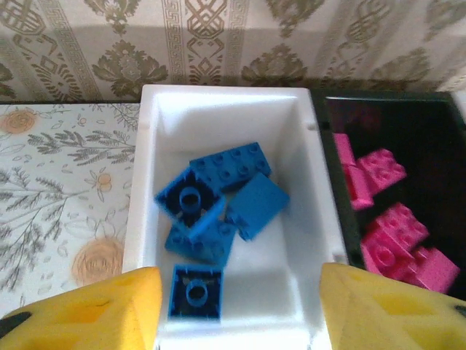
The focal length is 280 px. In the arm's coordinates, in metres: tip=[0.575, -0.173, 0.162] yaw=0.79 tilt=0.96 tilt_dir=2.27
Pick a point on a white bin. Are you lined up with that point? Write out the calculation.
White bin: pixel (219, 95)
Going straight down, the gripper lands at: (222, 303)
Gap right in the image: about -0.006 m
Gap up in the image: about 0.131 m
Image right, in the arm's axes = (cos(yaw), sin(yaw)) = (cos(0.79), sin(0.79)) = (0.704, 0.710)
Image up, in the arm's axes = (-sin(yaw), cos(yaw)) = (-0.710, 0.704)
Move = gap right * image right + gap up * image up = -0.006 * (0.704, 0.710) + 0.131 * (-0.710, 0.704) = (-0.097, 0.088) m
Goal = tip + move = (0.575, -0.173) + (-0.097, 0.088) = (0.478, -0.085) m
Distance to move = sqrt((-0.097)^2 + 0.088^2) = 0.131 m
Lined up (within 0.02 m)? 0.131 >= 0.02, so no
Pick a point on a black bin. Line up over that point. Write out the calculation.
Black bin: pixel (386, 95)
Going straight down, the gripper lands at: (222, 303)
Gap right in the image: about 0.123 m
Gap up in the image: about 0.143 m
Image right, in the arm's axes = (cos(yaw), sin(yaw)) = (cos(0.79), sin(0.79)) = (0.704, 0.710)
Image up, in the arm's axes = (-sin(yaw), cos(yaw)) = (-0.710, 0.704)
Move = gap right * image right + gap up * image up = 0.123 * (0.704, 0.710) + 0.143 * (-0.710, 0.704) = (-0.015, 0.188) m
Goal = tip + move = (0.575, -0.173) + (-0.015, 0.188) = (0.560, 0.015) m
Distance to move = sqrt((-0.015)^2 + 0.188^2) = 0.189 m
Lined up before moving (within 0.02 m)? 0.189 >= 0.02, so no
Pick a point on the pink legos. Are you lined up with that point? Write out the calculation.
Pink legos: pixel (393, 227)
Going straight down, the gripper lands at: (222, 303)
Gap right in the image: about 0.137 m
Gap up in the image: about 0.055 m
Image right, in the arm's axes = (cos(yaw), sin(yaw)) = (cos(0.79), sin(0.79)) = (0.704, 0.710)
Image up, in the arm's axes = (-sin(yaw), cos(yaw)) = (-0.710, 0.704)
Move = gap right * image right + gap up * image up = 0.137 * (0.704, 0.710) + 0.055 * (-0.710, 0.704) = (0.057, 0.136) m
Goal = tip + move = (0.575, -0.173) + (0.057, 0.136) = (0.632, -0.037) m
Distance to move = sqrt(0.057^2 + 0.136^2) = 0.147 m
Lined up (within 0.02 m)? 0.147 >= 0.02, so no
